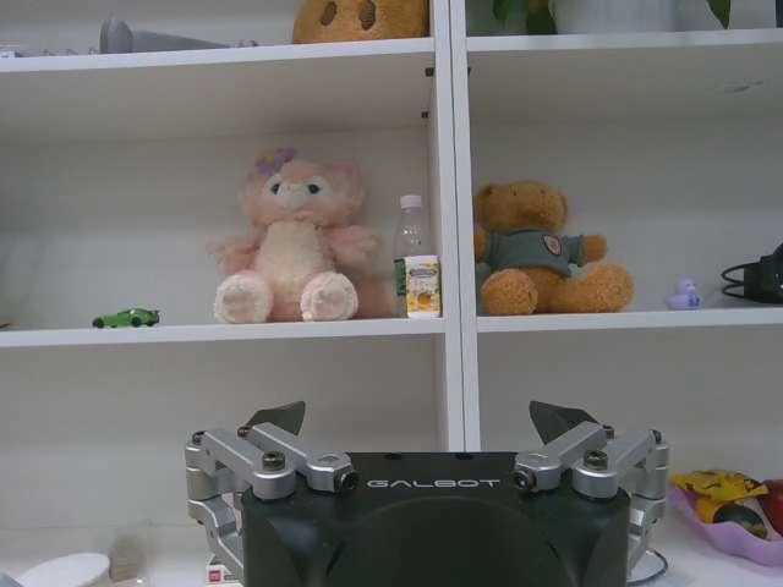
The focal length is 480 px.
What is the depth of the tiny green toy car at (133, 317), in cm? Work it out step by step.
Physical span ≈ 8.2 cm
Edge pixels: (94, 319), (159, 317)
Span in pixels = √((159 - 94)² + (319 - 317)²) = 65 px
Distance from the camera = focal length · physical span / span in pixels = 480 · 8.2 / 65 = 60.6 cm
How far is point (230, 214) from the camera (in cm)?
82.5
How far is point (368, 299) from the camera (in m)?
0.758
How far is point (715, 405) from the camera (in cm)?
81.6
